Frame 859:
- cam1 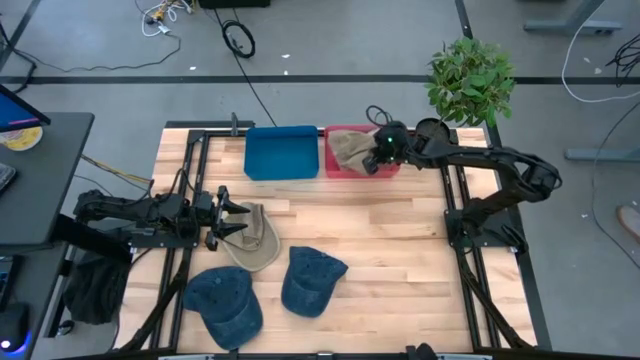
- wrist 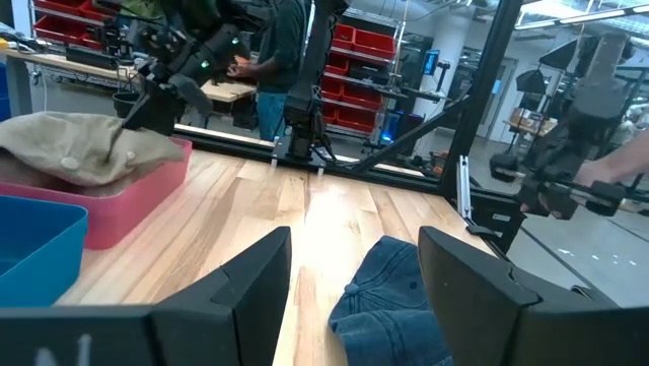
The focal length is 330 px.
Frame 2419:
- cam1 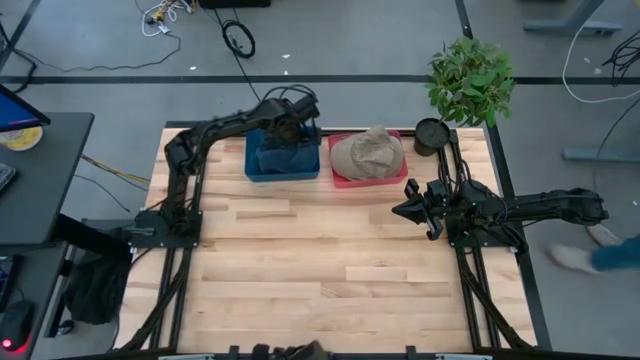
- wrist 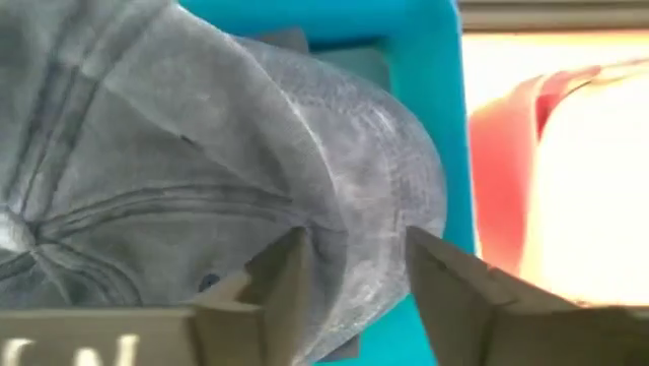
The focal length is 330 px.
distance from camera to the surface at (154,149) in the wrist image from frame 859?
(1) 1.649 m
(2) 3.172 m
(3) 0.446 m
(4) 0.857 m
3
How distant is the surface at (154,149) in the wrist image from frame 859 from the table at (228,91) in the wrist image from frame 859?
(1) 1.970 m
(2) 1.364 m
1
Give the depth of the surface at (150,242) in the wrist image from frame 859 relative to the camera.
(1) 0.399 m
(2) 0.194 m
1
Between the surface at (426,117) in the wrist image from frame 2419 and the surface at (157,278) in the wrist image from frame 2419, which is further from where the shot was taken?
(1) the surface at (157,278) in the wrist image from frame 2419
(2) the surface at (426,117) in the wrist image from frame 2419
2
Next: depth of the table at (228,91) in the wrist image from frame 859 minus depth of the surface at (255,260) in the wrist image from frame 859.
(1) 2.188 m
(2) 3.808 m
1
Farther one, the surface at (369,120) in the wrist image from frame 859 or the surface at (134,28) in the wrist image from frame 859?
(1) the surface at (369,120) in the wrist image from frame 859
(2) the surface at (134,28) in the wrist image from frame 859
1
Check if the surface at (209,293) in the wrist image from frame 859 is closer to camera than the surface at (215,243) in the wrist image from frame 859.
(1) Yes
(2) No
1
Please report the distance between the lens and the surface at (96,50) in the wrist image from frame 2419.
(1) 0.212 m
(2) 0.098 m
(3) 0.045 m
2
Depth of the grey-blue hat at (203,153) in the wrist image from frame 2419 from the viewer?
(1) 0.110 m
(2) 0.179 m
1
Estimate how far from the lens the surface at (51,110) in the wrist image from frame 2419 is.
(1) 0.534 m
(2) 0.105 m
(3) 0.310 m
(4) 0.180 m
2
